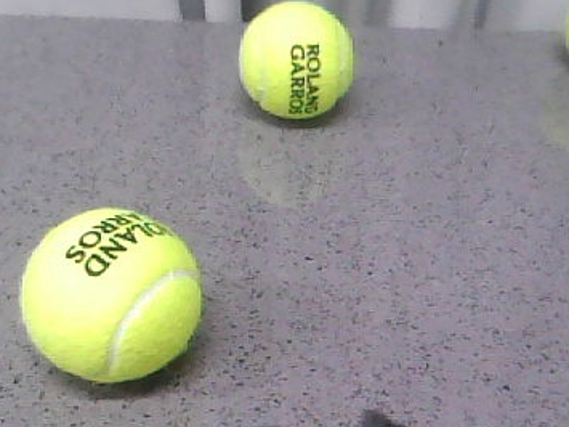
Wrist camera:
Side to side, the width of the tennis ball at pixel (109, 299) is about 6.6 cm.
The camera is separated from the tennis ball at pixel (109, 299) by 28.2 cm.
